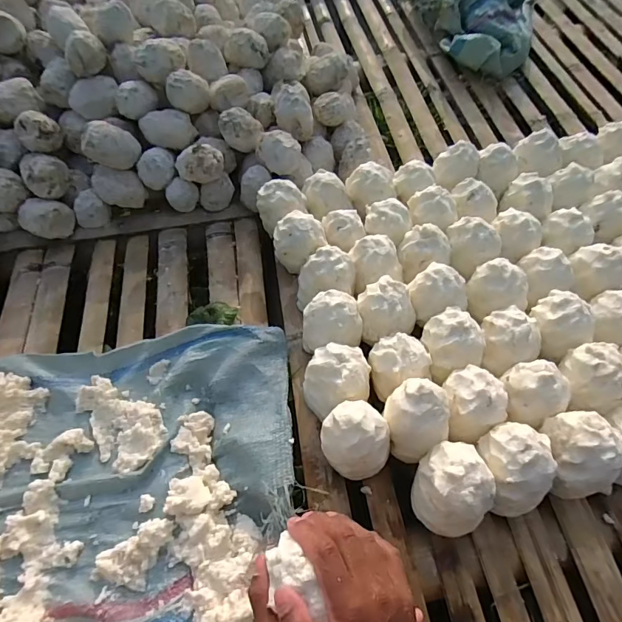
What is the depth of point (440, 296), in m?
0.592
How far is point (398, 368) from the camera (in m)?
0.552
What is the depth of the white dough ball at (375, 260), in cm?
65.9
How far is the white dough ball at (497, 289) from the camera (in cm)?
62.8
